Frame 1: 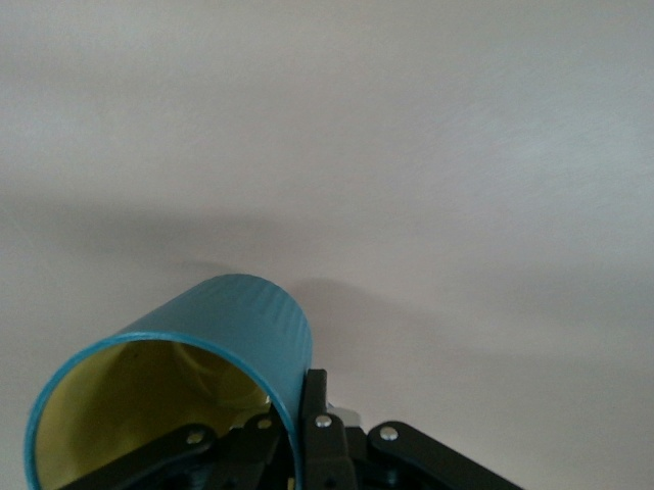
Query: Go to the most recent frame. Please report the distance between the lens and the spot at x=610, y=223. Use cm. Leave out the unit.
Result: 23.8
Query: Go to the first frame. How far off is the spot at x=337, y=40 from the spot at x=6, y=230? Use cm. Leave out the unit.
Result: 26.2
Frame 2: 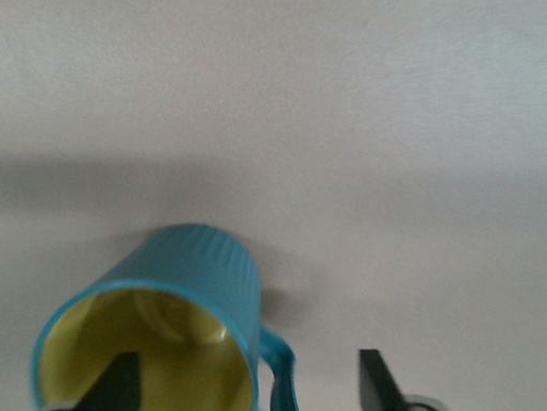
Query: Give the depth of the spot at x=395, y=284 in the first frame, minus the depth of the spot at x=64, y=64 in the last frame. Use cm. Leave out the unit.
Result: 4.7
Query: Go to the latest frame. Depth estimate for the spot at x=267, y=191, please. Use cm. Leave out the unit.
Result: 22.3
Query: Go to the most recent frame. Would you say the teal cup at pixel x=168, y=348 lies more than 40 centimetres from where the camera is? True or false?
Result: false
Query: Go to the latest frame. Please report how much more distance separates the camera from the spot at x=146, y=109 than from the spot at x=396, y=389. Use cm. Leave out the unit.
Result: 9.2
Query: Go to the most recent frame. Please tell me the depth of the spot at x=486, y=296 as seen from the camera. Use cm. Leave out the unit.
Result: 23.4
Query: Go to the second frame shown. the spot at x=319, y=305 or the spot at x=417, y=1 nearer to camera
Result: spot at x=417, y=1
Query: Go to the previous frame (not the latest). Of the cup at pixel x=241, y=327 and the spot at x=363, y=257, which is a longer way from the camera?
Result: spot at x=363, y=257
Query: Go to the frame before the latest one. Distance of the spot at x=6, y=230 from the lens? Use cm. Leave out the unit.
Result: 27.8
